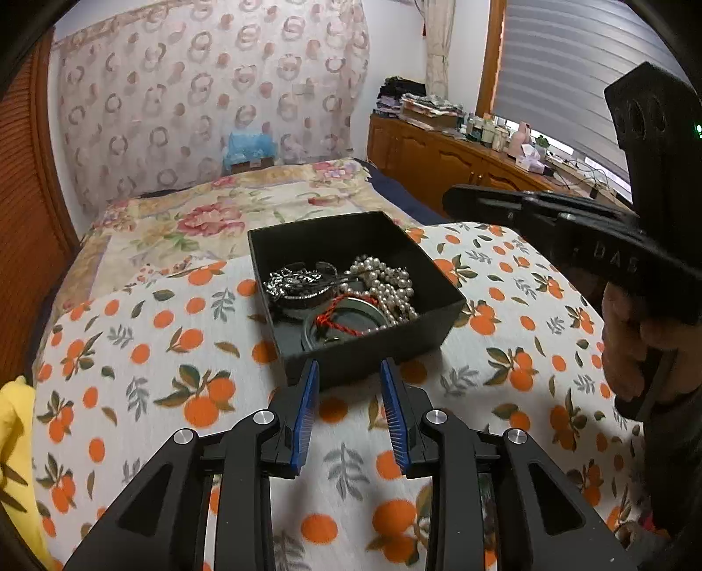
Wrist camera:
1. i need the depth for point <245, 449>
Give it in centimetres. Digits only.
6.2
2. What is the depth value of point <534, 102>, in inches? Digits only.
41.5
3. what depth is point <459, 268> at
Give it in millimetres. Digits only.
293
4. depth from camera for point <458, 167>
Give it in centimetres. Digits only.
132.5
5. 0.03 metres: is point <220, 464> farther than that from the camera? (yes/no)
Yes.
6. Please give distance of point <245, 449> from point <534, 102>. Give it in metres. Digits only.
2.006
